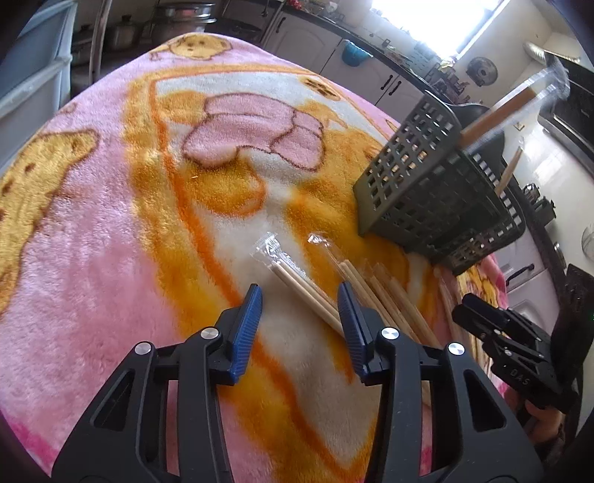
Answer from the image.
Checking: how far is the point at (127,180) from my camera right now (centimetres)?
Approximately 11.5 cm.

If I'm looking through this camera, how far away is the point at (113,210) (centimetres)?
10.2 cm from the camera.

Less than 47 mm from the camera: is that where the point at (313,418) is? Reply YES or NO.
NO

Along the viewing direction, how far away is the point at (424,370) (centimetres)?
I'd say 6.3 cm.

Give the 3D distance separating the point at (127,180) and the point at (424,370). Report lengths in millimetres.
Best guess: 184 mm.

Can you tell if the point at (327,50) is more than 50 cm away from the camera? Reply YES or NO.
YES

